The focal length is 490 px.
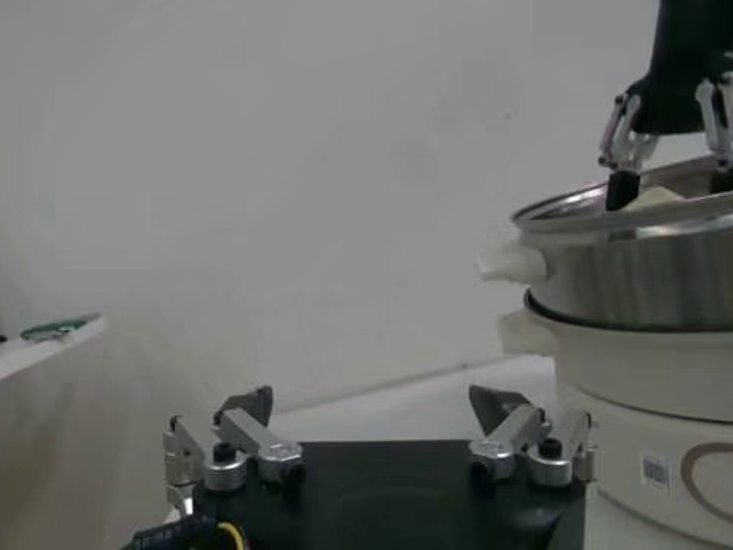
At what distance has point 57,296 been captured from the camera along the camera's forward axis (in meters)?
0.736

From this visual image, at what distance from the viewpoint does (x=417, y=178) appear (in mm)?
687

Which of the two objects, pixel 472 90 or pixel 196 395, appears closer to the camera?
pixel 472 90

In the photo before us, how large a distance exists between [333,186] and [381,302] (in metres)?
0.180

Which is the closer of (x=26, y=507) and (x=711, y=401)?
(x=711, y=401)

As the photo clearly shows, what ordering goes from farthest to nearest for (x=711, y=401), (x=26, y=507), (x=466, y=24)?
(x=26, y=507)
(x=466, y=24)
(x=711, y=401)

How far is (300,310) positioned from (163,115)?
0.339m

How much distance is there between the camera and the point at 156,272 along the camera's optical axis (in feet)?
2.377

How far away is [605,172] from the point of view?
2.211ft

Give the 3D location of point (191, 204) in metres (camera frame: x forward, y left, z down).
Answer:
(0.706, 0.255, -0.103)

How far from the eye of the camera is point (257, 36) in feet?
2.184

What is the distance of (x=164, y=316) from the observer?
0.735 m

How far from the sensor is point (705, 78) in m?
0.341

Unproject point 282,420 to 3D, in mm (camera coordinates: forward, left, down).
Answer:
(716, 124, 214)

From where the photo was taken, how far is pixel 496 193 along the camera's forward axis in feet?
2.250

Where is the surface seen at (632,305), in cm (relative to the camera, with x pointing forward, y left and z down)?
(30.2, -15.9, 1.8)

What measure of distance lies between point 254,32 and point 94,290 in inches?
17.58

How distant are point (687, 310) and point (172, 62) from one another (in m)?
0.677

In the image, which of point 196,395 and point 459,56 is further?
point 196,395

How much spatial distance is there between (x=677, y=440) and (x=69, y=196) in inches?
30.81

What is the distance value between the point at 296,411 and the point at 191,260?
0.900 ft

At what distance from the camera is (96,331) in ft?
1.982

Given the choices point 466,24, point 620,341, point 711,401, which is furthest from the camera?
point 466,24
